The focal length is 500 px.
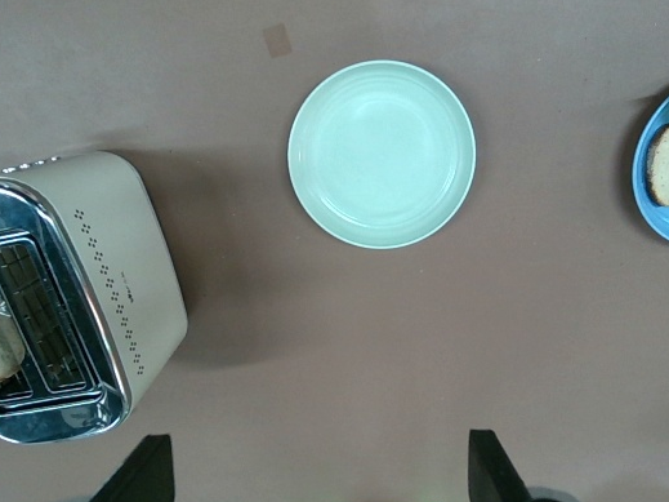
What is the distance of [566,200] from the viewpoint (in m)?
0.55

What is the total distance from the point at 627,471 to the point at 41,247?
757mm

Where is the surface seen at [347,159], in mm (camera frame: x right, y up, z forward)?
(14, 100, 547)

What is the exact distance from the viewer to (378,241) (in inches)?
22.32

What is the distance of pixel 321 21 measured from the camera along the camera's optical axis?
1.677 feet

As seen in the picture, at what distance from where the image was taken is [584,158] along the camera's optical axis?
53.7 cm

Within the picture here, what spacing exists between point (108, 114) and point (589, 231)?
0.56m

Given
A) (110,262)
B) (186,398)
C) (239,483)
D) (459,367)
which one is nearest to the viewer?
(110,262)

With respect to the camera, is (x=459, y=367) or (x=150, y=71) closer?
(x=150, y=71)

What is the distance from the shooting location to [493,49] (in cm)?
50.8

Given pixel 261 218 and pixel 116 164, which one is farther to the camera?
pixel 261 218

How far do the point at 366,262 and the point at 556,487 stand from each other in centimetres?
43.0

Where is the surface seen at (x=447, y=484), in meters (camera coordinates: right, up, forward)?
(0.160, -0.329, 0.694)

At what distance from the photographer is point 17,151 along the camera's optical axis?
0.58 m

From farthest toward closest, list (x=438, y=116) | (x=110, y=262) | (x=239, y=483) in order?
(x=239, y=483) → (x=438, y=116) → (x=110, y=262)

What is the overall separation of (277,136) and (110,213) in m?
0.19

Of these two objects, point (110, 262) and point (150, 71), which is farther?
point (150, 71)

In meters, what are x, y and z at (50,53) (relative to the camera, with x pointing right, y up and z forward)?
(-0.300, 0.209, 0.540)

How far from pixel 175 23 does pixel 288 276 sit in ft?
0.98

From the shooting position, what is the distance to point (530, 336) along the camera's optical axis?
0.61 meters

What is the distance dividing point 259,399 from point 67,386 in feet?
0.85

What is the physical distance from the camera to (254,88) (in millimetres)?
538

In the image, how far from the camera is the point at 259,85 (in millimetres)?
537
